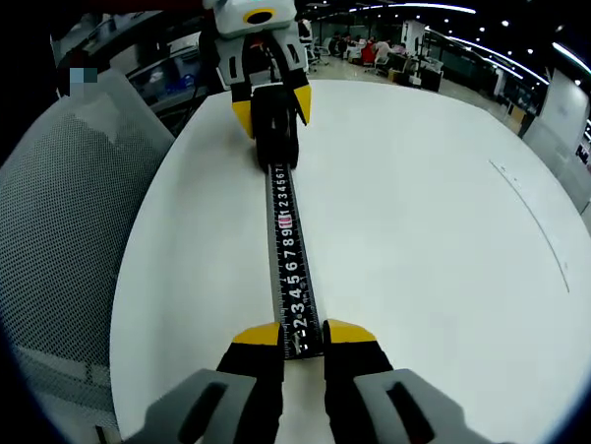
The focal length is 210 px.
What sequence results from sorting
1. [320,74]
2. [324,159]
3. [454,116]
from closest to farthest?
[324,159]
[454,116]
[320,74]

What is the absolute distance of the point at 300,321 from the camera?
11.6 centimetres

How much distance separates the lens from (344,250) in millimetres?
163

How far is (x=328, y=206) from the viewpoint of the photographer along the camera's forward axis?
0.636 feet

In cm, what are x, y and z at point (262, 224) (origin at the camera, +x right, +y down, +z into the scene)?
(-3.0, 0.3, 18.3)

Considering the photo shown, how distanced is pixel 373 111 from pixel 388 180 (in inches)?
8.78

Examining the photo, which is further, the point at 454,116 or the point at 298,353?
the point at 454,116

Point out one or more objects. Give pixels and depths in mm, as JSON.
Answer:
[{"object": "blade", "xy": [284, 248], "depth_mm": 154}]

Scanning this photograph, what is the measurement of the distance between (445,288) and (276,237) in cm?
14.8

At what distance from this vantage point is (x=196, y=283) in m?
0.15

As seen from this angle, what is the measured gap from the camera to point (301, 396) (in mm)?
97

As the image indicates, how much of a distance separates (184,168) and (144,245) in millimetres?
124

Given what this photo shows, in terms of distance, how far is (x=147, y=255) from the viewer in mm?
166

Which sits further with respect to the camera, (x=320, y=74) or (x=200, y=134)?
(x=320, y=74)

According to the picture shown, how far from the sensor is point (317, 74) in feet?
11.34

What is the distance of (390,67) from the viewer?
11.498 ft

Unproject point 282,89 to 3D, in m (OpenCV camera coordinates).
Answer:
(-0.015, -0.141, 0.189)

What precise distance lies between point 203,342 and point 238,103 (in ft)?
0.74
